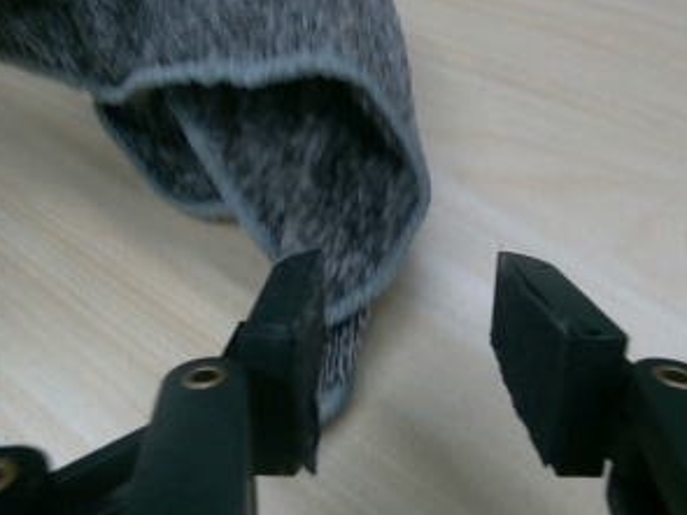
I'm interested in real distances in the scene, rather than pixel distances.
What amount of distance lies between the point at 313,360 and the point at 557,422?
0.038 meters

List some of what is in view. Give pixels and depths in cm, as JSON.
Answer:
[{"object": "cloth", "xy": [282, 129], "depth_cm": 15.1}]

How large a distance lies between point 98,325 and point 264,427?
10.9 cm

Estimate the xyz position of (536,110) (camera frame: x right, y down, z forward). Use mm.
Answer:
(73, -55, 188)

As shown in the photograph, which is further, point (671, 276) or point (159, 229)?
point (159, 229)

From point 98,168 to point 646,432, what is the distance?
194mm

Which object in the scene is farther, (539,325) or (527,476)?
(527,476)

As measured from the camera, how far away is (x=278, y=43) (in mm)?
121

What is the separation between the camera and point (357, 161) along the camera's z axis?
0.473ft

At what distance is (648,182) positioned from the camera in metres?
0.167

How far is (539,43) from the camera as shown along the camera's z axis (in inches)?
8.11

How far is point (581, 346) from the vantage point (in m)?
0.069

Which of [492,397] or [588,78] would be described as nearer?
[492,397]

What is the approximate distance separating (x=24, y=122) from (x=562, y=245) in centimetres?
21.4

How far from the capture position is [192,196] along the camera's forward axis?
0.571 feet

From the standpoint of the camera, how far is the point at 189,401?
0.064m

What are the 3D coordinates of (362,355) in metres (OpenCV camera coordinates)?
(0.006, 0.029, 0.148)

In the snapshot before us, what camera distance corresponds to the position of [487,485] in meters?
0.127
